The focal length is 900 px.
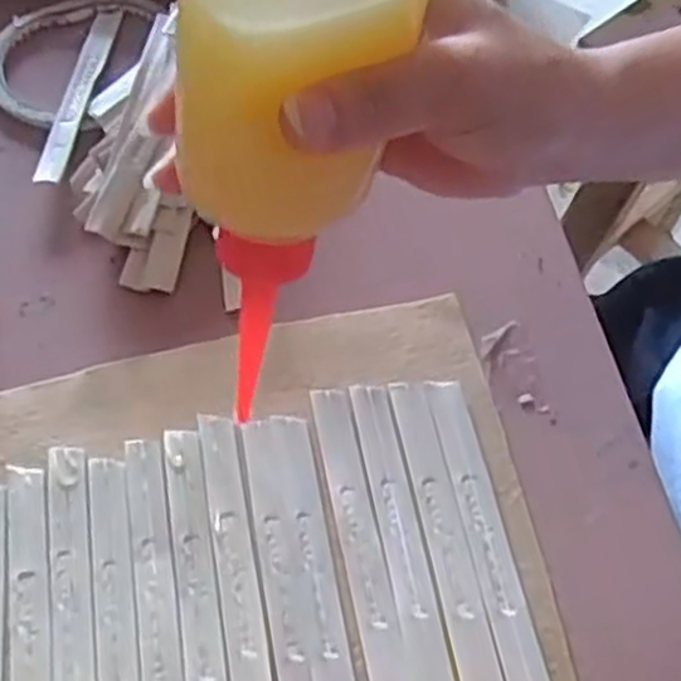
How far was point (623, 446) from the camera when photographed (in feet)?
1.071

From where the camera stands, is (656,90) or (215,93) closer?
(215,93)

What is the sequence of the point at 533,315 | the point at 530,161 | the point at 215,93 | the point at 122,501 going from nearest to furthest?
the point at 215,93, the point at 530,161, the point at 122,501, the point at 533,315

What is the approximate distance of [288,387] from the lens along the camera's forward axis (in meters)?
0.337

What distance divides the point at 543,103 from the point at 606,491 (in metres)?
0.138

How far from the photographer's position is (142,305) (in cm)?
35.3

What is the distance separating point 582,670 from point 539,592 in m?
0.025

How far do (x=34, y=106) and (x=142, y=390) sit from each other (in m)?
0.156

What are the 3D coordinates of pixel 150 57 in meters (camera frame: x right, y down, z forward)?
(-0.084, -0.126, 0.383)

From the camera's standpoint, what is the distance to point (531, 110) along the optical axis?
0.849 feet

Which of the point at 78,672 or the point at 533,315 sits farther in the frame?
the point at 533,315

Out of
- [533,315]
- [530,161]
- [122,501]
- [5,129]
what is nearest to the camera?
[530,161]

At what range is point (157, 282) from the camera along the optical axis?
35.4cm

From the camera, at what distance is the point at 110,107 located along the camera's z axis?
38.4cm

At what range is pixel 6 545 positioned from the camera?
1.017 ft

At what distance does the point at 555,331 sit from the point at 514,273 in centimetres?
2.8

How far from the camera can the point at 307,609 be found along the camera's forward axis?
300 millimetres

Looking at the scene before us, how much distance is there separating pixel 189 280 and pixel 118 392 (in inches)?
2.02

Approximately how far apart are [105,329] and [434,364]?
0.418 feet

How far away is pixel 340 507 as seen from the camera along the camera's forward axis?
31.5 centimetres

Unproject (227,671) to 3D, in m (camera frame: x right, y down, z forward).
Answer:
(-0.035, 0.100, 0.293)

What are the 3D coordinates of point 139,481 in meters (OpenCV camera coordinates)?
(-0.070, 0.047, 0.319)

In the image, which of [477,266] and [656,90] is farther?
[477,266]
